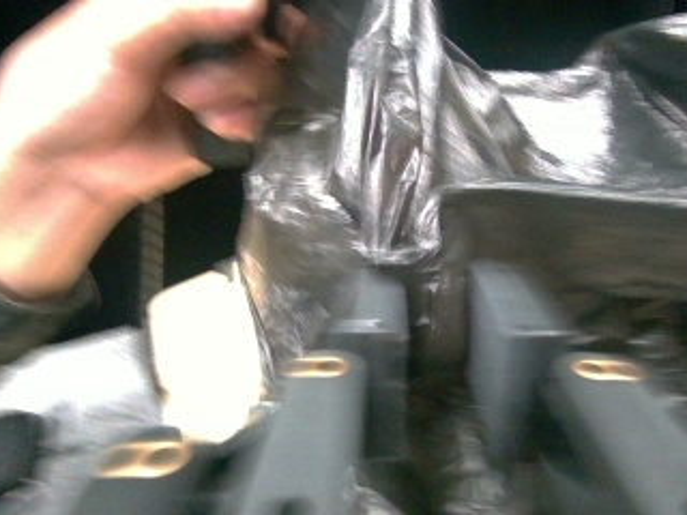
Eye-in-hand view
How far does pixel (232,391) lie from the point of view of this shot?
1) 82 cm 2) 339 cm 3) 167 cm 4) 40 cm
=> 4
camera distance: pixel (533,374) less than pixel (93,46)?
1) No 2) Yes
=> 2
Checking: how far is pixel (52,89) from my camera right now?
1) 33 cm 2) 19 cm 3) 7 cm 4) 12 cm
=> 2
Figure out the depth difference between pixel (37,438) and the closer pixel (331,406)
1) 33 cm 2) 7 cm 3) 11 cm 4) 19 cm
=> 1
